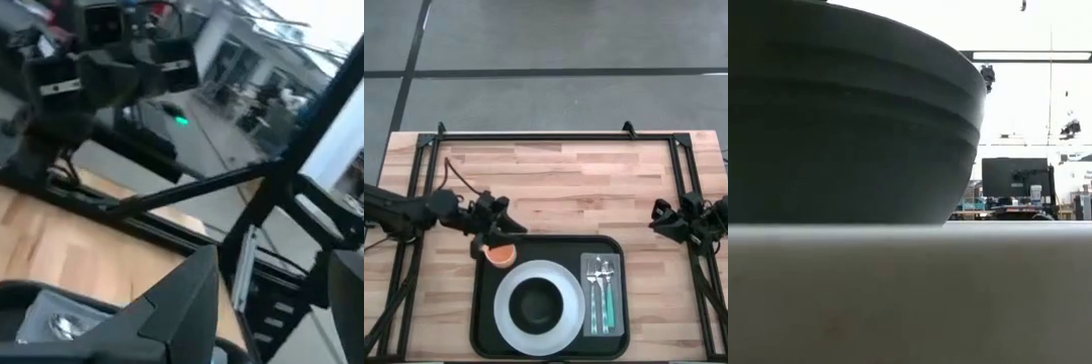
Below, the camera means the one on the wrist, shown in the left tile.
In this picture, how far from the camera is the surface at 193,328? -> 7.1 cm
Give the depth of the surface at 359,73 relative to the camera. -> 63.0 cm
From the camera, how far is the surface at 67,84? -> 45.7 cm
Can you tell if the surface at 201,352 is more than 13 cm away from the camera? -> no
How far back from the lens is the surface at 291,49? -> 411.8 cm
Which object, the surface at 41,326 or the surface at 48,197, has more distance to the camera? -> the surface at 48,197
